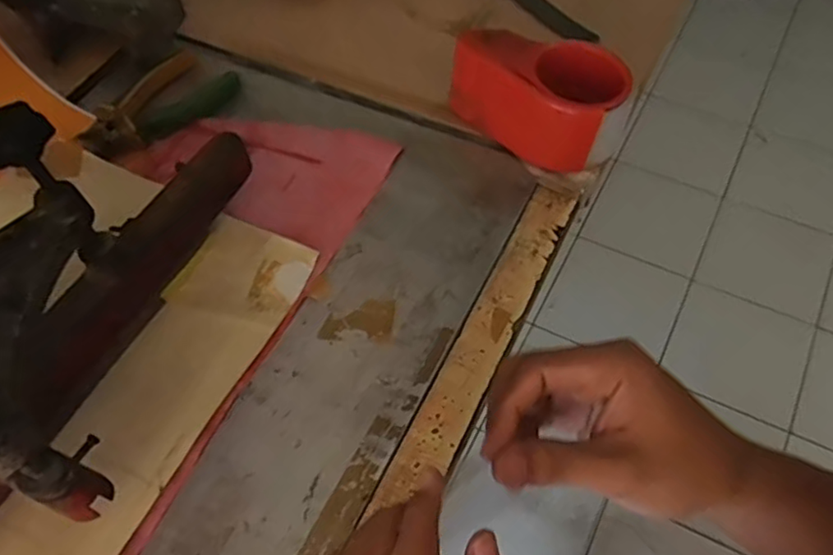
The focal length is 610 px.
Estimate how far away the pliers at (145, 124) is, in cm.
51.3
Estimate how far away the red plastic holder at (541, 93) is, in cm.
48.5
